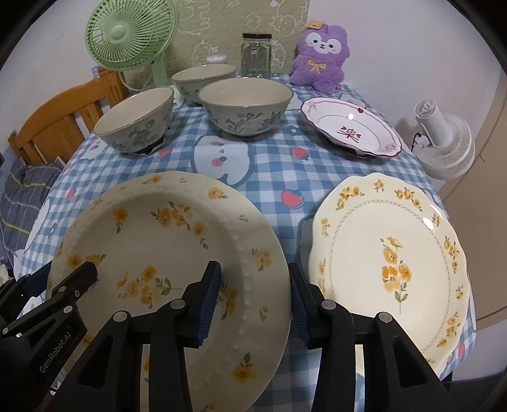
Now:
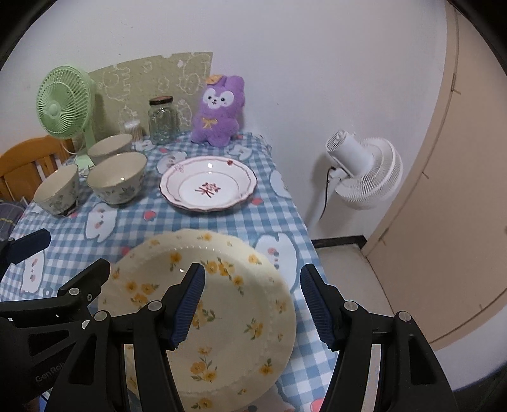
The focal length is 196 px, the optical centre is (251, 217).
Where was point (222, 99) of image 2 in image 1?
[330, 45]
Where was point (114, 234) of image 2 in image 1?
[254, 173]
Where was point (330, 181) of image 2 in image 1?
[415, 146]
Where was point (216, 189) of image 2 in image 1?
[358, 135]
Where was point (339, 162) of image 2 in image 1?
[425, 130]
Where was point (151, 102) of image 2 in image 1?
[246, 35]
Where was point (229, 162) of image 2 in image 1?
[359, 110]
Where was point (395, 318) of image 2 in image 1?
on the gripper
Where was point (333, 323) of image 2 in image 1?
on the gripper
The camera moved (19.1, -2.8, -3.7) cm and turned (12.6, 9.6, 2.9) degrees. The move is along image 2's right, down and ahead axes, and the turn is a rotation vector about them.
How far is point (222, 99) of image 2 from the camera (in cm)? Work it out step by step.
Same point in image 1: (330, 45)
Lens distortion: too large to triangulate
Depth by eye ≈ 45.7 cm
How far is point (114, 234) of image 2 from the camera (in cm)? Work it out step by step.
Same point in image 1: (254, 173)
Lens distortion: too large to triangulate
Depth by eye ≈ 26.4 cm
